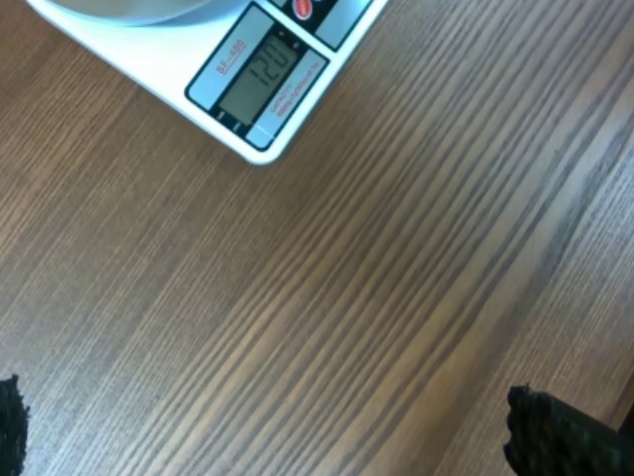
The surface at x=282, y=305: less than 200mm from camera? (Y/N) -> N
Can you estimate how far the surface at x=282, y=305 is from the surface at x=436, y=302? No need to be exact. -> roughly 90mm
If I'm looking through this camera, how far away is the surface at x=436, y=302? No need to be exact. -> roughly 309mm
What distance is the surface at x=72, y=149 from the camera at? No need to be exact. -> roughly 284mm
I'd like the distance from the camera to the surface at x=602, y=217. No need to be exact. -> roughly 328mm
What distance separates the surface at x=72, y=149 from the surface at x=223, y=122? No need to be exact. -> roughly 88mm
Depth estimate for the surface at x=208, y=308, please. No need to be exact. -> roughly 289mm
